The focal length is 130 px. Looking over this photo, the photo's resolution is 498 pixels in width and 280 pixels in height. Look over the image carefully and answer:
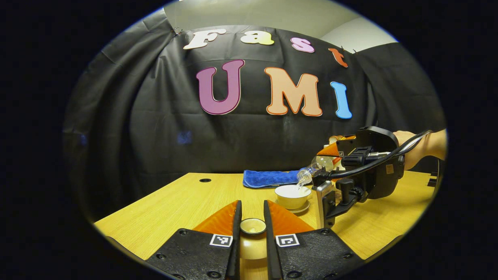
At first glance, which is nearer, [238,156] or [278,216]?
[278,216]

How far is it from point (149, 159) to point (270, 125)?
64.9 centimetres

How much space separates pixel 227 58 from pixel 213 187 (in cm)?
73.7

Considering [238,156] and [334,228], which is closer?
[334,228]

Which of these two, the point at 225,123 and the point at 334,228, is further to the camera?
the point at 225,123

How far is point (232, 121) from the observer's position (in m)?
0.618

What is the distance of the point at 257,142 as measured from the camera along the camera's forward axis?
0.633m

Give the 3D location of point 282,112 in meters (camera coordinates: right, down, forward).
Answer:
(0.162, -0.155, 0.606)

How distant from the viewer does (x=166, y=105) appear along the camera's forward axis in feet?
1.892

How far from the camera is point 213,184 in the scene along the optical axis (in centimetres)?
47.3

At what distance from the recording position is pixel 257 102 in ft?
1.995

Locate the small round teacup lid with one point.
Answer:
(253, 226)

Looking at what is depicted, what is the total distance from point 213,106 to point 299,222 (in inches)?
24.38

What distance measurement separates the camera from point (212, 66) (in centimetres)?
59.4

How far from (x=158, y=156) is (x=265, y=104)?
621 mm

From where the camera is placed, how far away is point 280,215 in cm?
10.8

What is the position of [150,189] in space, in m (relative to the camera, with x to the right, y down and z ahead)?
(-0.531, 0.293, 0.498)

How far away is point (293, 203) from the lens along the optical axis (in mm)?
233
